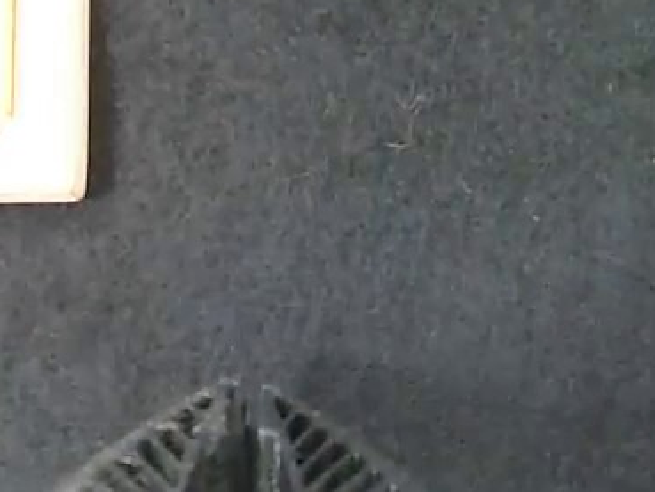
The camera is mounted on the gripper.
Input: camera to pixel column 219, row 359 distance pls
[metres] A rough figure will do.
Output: Around 0.14m
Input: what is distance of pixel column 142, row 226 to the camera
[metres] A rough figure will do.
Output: Around 0.14m
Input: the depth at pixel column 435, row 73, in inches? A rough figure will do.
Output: Around 6in
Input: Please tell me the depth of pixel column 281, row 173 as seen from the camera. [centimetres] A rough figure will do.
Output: Around 14cm
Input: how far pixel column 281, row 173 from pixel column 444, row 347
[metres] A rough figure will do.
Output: Around 0.04m
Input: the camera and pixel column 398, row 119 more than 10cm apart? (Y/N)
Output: Y
